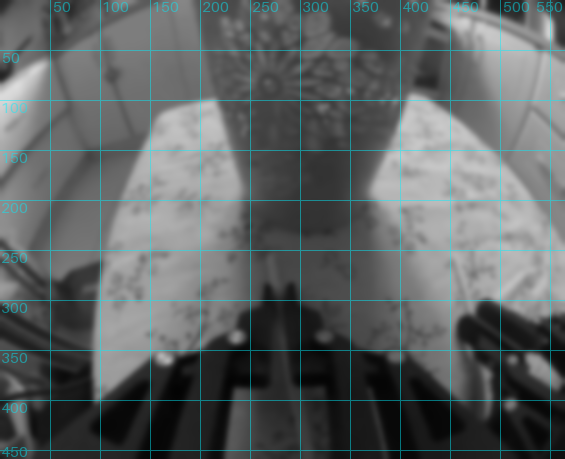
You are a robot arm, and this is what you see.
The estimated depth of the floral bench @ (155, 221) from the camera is 16.3 cm.
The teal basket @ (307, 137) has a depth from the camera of 9.7 cm.
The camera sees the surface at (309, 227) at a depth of 15.4 cm.
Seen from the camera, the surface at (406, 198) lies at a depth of 17.4 cm.
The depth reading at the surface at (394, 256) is 14.2 cm.
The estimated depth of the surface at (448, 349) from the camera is 9.8 cm.
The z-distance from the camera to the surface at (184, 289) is 13.0 cm.
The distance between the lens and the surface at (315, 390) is 9.4 cm.
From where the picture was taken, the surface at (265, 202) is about 14.7 cm away.
